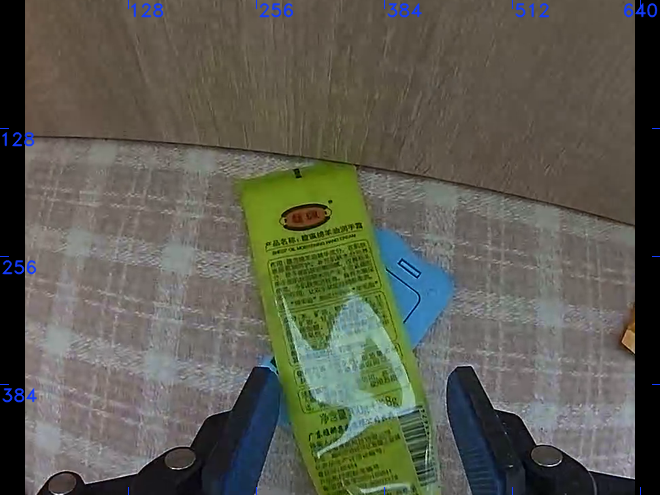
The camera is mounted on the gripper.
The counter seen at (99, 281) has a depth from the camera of 12.7 centimetres.
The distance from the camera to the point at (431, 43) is 9.4 centimetres.
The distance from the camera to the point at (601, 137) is 10.7 centimetres.
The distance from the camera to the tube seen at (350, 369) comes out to 11.1 centimetres.
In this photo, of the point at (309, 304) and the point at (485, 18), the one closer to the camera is the point at (485, 18).
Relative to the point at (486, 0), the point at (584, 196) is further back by 5.3 centimetres.
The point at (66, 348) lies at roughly 12.0 centimetres from the camera.
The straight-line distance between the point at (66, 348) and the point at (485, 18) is 15.9 centimetres.
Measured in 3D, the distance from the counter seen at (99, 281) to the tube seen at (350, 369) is 8.9 centimetres.
